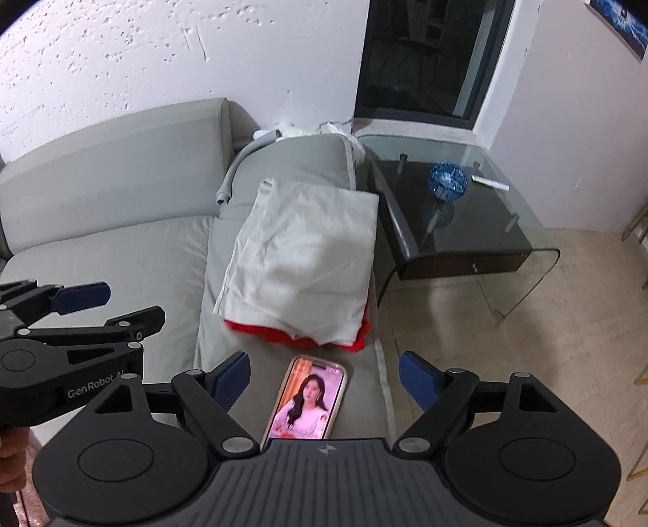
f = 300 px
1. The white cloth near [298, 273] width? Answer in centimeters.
21.9 centimetres.
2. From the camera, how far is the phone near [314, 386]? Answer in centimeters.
39.7 centimetres.
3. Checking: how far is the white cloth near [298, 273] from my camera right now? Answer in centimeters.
43.9 centimetres.
